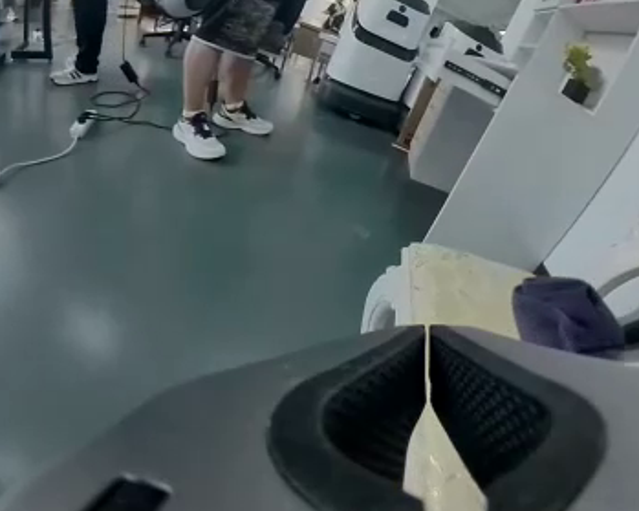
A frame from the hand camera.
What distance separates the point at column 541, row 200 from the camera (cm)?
Roughly 79.3 cm

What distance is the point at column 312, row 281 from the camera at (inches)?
Roughly 33.4 in

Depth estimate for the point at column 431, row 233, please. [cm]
Roughly 100.5 cm

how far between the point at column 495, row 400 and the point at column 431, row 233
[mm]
Roughly 1016 mm

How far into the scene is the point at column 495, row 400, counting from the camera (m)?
Roughly 0.069 m

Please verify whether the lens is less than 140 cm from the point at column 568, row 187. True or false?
True

